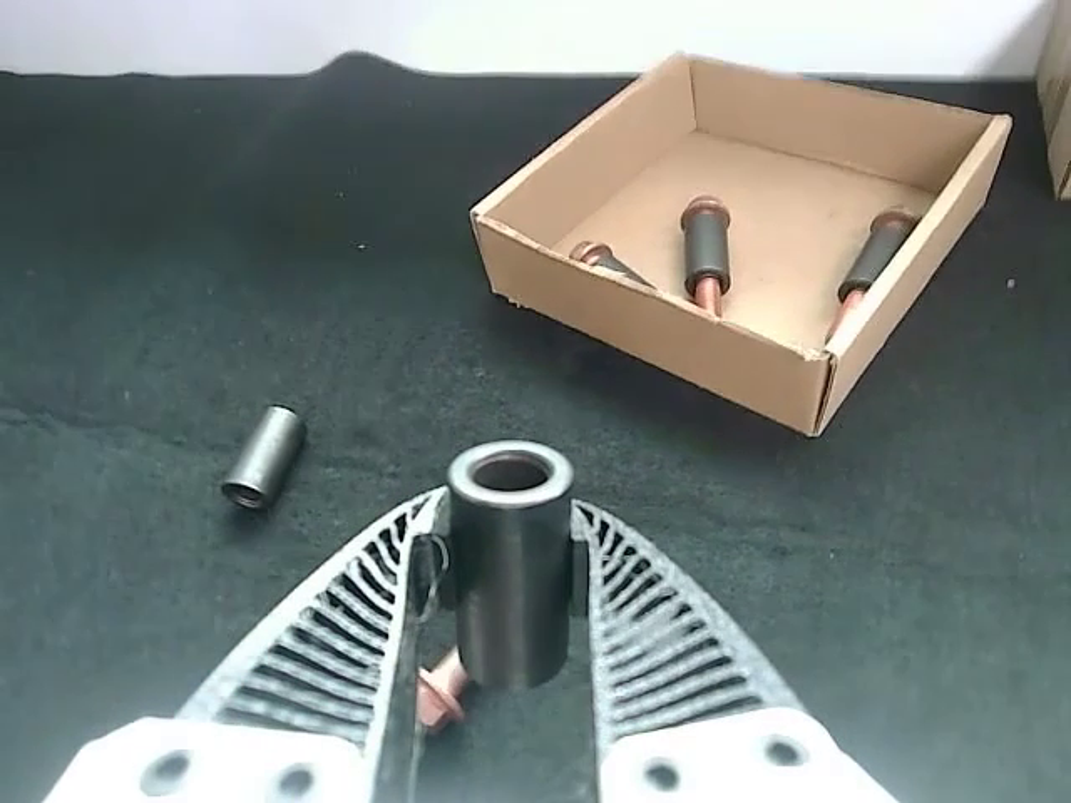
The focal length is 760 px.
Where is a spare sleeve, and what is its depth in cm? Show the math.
Position in the image: (265, 455)
Edges: (240, 506), (293, 413)
Size in pixels = √((293 − 240)² + (506 − 413)²) = 107 px
Actual size ≈ 4.2 cm
Distance = focal length × actual size ÷ size in pixels = 760 × 4.2 ÷ 107 = 29.8 cm
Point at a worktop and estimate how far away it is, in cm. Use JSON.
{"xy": [169, 251], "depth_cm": 43.9}
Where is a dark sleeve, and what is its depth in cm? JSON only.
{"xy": [509, 588], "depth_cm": 11.8}
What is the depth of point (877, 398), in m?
0.275
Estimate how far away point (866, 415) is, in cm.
27.2
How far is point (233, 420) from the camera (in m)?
0.337
